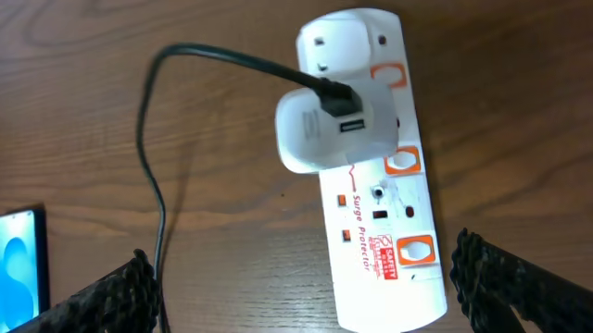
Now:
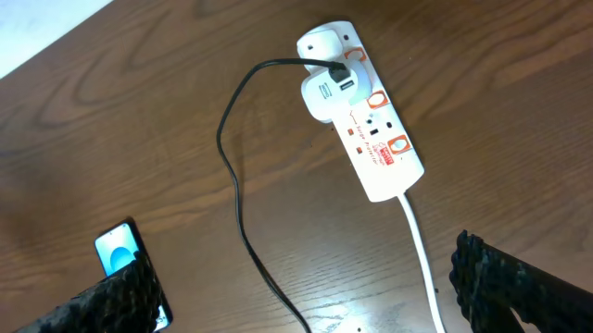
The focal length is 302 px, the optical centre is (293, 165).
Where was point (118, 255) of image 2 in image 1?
[13, 248]
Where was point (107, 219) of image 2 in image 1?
[18, 196]
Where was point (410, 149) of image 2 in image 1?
[433, 264]
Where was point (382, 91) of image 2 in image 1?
[416, 148]
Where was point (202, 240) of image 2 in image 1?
[110, 268]
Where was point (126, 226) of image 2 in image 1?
[31, 214]
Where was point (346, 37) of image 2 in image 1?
[382, 40]
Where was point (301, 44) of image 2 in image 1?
[307, 33]
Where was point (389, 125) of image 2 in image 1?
[410, 212]
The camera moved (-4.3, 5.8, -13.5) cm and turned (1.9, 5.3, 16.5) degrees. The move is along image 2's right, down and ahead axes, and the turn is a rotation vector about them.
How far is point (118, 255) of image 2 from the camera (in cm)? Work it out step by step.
Same point in image 1: (13, 248)
Lens distortion: small
Without the rotation = (13, 248) rotated by (-1.9, -5.3, -16.5) degrees = (-6, 356)
Parallax in x = -6 - 118 = -124 px
Pixels from centre = -6 - 293 = -299 px
Depth = (focal length * move right - pixels from centre * move ahead) / parallax = (302 * (-4.3) - (-299) * (-13.5)) / (-124) = (-1298.6 - 4036.5) / (-124) = -5335.1 / (-124) = 43.0 cm
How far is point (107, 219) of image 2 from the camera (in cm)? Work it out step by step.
Same point in image 1: (18, 196)
Lens distortion: small
Without the rotation = (18, 196) rotated by (-1.9, -5.3, -16.5) degrees = (-16, 299)
Parallax in x = -16 - 107 = -123 px
Pixels from centre = -16 - 293 = -309 px
Depth = (focal length * move right - pixels from centre * move ahead) / parallax = (302 * (-4.3) - (-309) * (-13.5)) / (-123) = (-1298.6 - 4171.5) / (-123) = -5470.1 / (-123) = 44.5 cm
